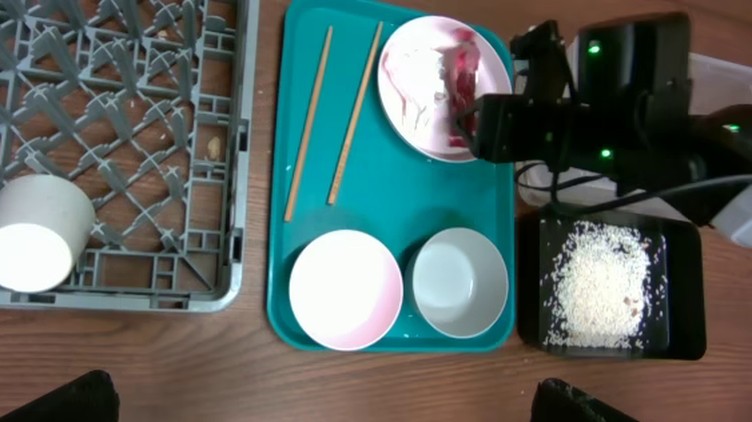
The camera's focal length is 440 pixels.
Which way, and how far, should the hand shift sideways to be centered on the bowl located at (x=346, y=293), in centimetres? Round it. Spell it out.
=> right: two centimetres
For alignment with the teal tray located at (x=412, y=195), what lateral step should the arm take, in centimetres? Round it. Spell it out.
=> right: ten centimetres
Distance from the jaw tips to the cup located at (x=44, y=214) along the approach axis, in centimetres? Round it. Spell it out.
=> twenty-two centimetres
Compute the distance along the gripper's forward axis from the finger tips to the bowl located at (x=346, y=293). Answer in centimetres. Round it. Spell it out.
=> thirty-two centimetres
